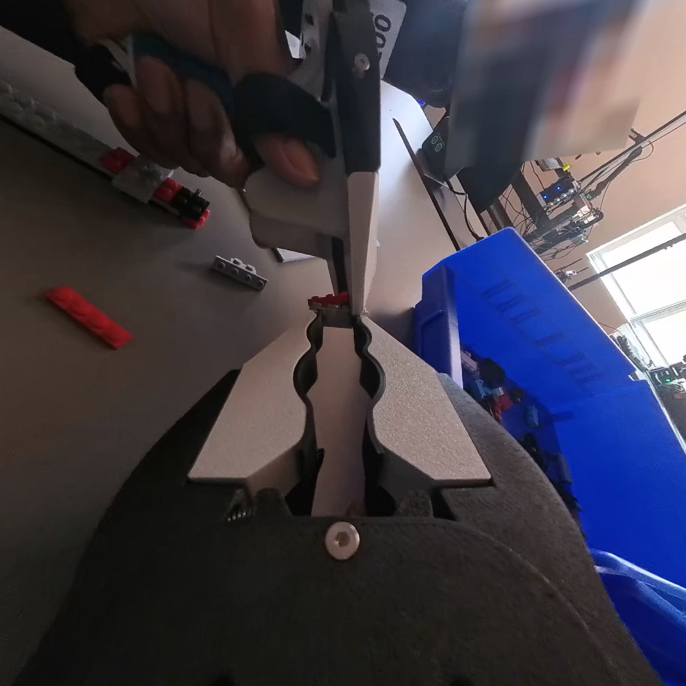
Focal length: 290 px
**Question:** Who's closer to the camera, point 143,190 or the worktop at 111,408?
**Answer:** the worktop at 111,408

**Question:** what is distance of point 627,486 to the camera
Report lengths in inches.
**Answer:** around 11.6 inches

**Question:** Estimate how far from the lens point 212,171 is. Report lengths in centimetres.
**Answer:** around 14.7 centimetres

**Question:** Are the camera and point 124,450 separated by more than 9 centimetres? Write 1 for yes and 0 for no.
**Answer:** 1

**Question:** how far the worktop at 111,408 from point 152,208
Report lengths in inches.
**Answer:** around 4.4 inches

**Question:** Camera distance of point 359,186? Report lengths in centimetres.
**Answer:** around 12.6 centimetres

